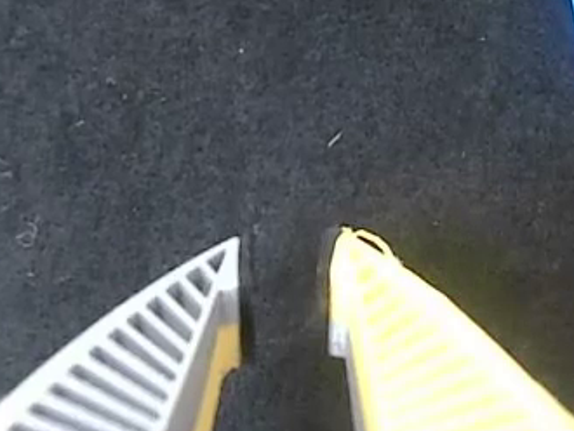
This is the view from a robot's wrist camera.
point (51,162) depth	6.2 in.
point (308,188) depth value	6.2 in.
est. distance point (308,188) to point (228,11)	1.7 in.
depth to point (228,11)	6.5 in.
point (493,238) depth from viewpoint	6.2 in.
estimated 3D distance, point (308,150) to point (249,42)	1.0 in.
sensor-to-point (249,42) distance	6.5 in.
